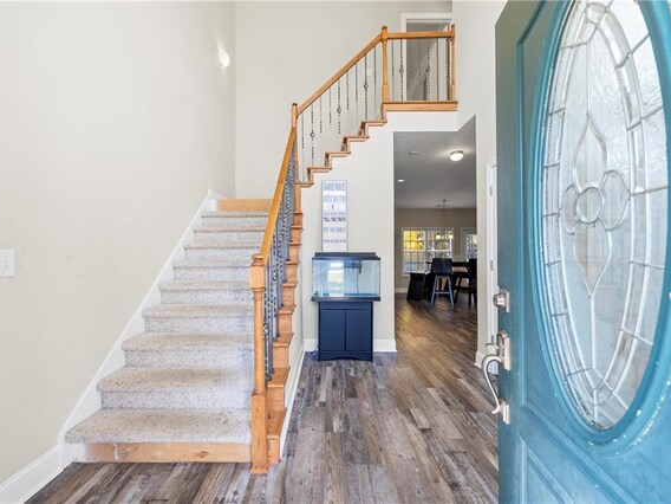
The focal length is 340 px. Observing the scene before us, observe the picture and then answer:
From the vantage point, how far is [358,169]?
3.92 meters

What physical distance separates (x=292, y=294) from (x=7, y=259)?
1796 millimetres

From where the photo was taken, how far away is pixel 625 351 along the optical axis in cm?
61

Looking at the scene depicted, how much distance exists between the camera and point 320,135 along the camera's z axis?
5268 mm

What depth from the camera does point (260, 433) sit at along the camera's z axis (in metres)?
1.80

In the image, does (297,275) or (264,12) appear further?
(264,12)

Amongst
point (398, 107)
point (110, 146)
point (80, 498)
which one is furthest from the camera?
point (398, 107)

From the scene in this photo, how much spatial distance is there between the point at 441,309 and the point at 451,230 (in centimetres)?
430

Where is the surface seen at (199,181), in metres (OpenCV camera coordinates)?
(-1.61, -0.82, 3.87)

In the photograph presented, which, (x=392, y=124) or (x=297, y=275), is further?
(x=392, y=124)

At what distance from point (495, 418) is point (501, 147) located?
215 cm

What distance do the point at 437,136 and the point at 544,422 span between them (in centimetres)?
384

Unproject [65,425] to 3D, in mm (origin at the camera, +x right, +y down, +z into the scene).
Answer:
(-1518, 972, 1821)

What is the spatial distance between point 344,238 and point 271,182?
2064 millimetres

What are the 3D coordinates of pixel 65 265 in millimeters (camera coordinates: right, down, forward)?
(-1557, 78, 1867)

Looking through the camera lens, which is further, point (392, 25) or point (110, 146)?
point (392, 25)

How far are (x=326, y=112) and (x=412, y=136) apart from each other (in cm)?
178

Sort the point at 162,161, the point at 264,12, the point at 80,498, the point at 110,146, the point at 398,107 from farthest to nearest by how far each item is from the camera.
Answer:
the point at 264,12 > the point at 398,107 > the point at 162,161 > the point at 110,146 > the point at 80,498

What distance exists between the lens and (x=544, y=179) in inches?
32.0

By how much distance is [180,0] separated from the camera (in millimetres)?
3374

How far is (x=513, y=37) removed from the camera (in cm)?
94

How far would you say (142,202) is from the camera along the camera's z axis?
8.86 feet

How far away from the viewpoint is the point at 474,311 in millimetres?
6824
